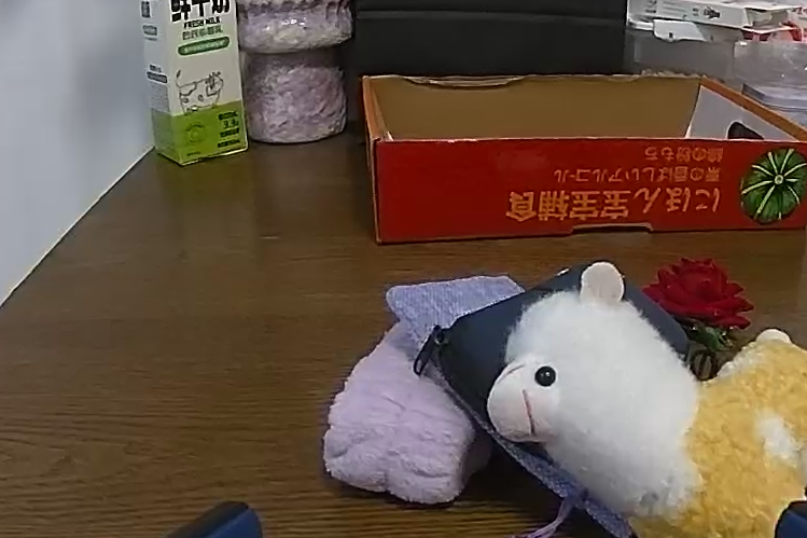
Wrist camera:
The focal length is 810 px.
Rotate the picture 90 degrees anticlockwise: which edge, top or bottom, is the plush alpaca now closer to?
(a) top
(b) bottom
(a) top
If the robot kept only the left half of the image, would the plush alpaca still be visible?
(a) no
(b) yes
(a) no
